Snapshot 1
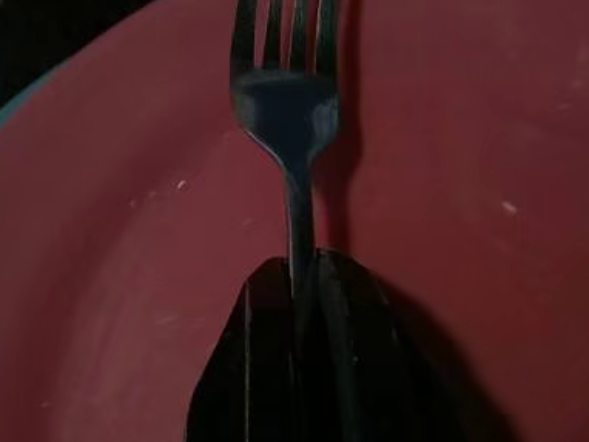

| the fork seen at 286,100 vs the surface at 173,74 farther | the surface at 173,74 |
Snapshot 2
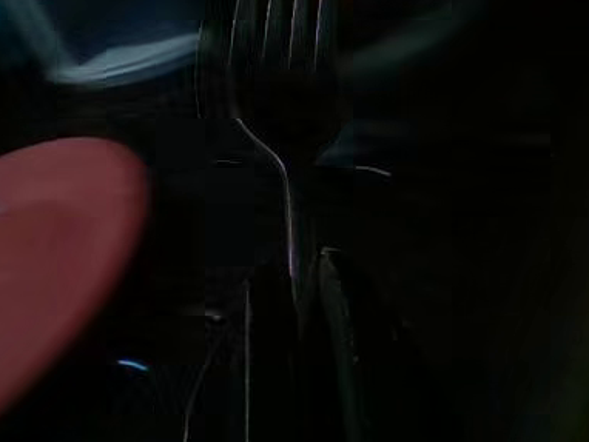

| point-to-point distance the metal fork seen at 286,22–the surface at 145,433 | 151 mm |
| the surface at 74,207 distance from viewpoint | 336 mm |
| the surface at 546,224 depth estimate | 249 mm |
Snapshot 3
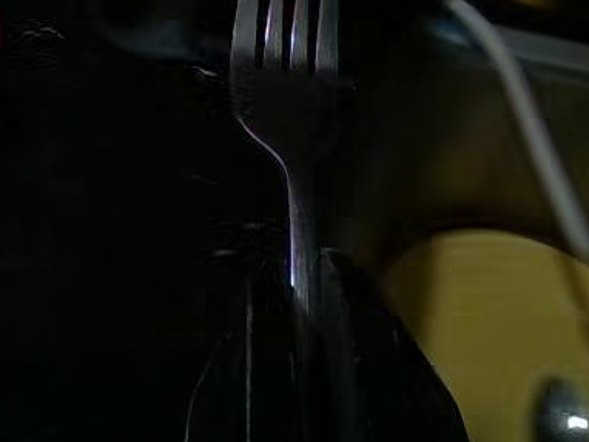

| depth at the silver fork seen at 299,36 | 138 mm |
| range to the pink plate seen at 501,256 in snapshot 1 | 117 mm |
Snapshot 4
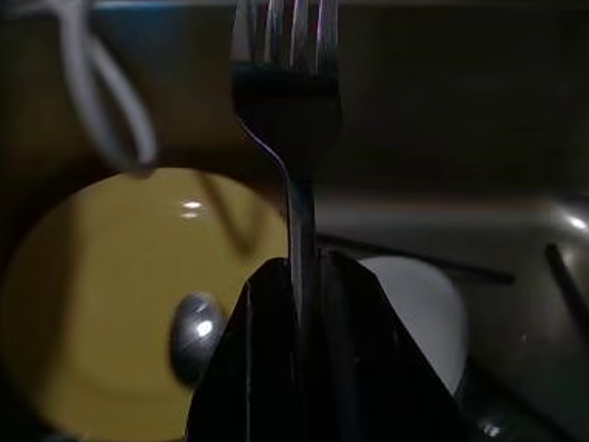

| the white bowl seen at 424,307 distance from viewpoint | 348 mm |
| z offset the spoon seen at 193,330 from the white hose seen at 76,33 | 110 mm |
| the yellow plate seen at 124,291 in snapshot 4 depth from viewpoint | 431 mm |
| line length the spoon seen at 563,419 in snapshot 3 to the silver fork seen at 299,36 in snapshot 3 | 380 mm |
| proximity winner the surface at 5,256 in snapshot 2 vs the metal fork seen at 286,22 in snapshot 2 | the metal fork seen at 286,22 in snapshot 2 |
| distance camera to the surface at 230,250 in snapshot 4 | 451 mm |
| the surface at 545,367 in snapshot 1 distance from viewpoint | 106 mm |
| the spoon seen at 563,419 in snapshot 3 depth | 428 mm |
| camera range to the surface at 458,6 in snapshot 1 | 134 mm |
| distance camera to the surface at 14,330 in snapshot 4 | 396 mm |
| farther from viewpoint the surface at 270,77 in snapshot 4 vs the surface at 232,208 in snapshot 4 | the surface at 232,208 in snapshot 4 |
